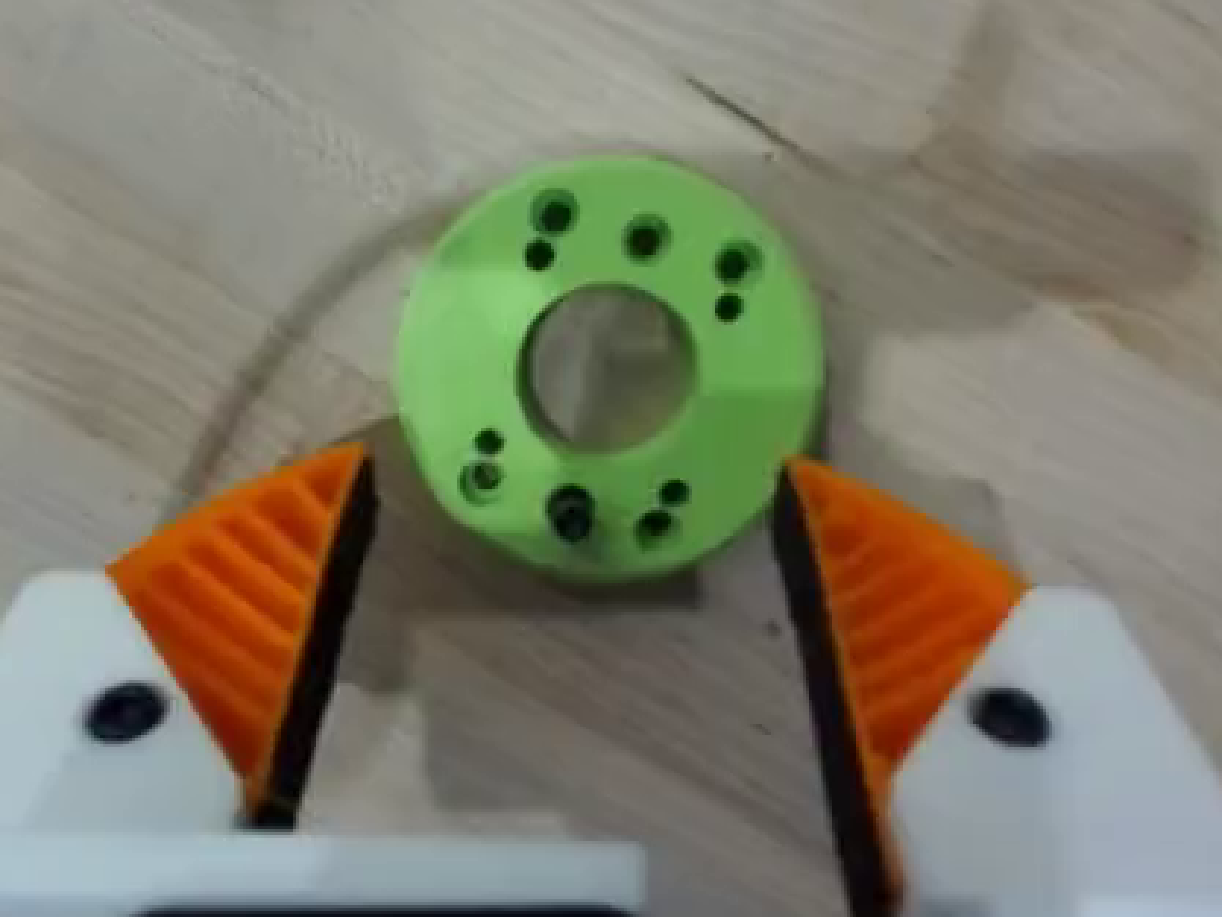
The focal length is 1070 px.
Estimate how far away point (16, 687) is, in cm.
14.8
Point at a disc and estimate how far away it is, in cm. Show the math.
Location: (608, 481)
Opposite edges: (489, 541), (725, 188)
Span in pixels = sqrt((725 - 489)**2 + (541 - 188)**2) = 425 px
Real span ~ 8.6 cm
Distance = focal length * real span / span in pixels = 1070 * 8.6 / 425 = 21.7 cm
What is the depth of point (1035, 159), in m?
0.227
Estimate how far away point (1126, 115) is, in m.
0.225
